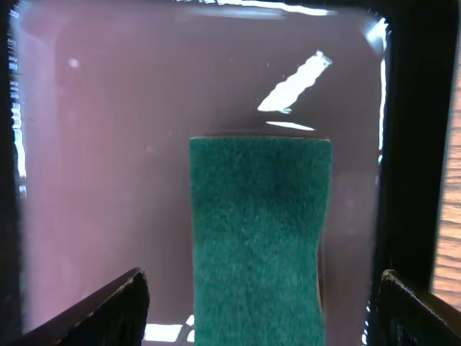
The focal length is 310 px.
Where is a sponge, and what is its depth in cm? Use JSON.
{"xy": [259, 176], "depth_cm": 11.9}
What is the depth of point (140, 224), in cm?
15.0
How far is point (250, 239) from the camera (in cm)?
12.2
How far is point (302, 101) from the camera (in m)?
0.143
